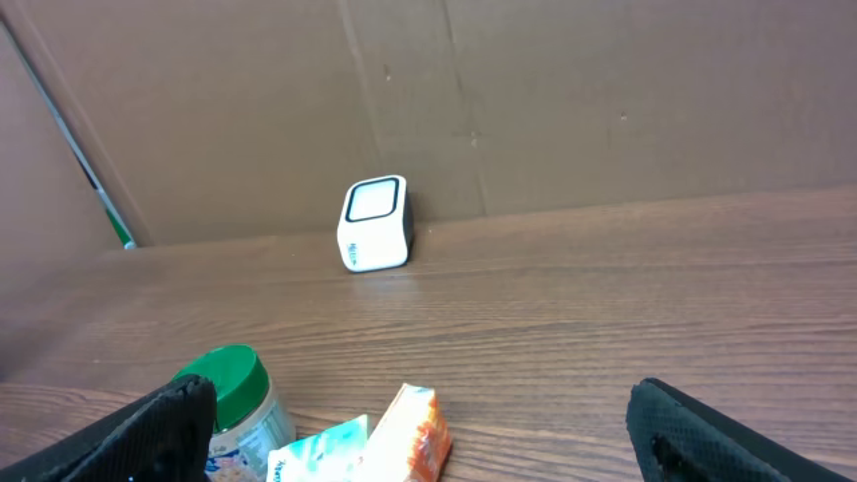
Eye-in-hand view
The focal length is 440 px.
Does a leftward nudge carry the jar at pixel (255, 427) toward the centre or away from the centre of the image?
Away from the centre
To move the jar at pixel (255, 427) toward the middle of the image, do I slide it left or right?
Right
